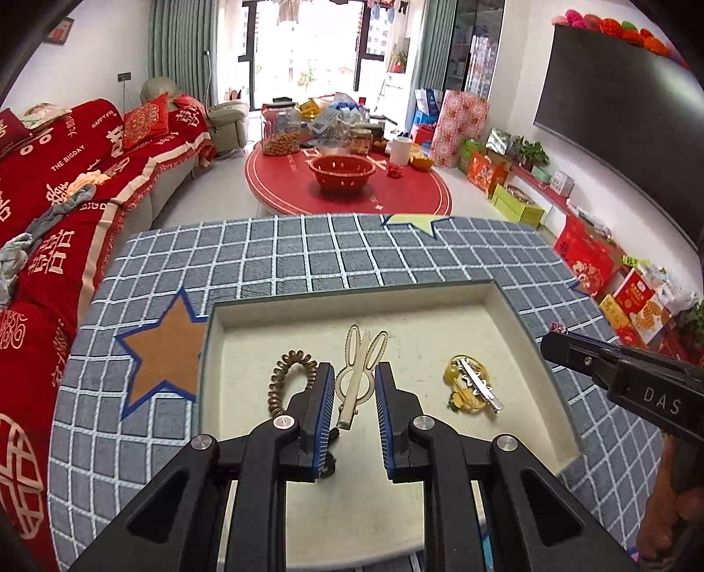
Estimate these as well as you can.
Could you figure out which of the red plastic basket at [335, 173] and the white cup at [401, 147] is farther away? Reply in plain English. The white cup is farther.
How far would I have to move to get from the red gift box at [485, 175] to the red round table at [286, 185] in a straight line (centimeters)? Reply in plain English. They're about 184.2 centimeters apart.
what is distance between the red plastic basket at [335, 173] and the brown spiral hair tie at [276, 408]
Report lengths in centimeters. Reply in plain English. About 72.5 centimeters.
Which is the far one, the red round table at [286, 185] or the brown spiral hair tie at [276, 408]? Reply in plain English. That would be the red round table.
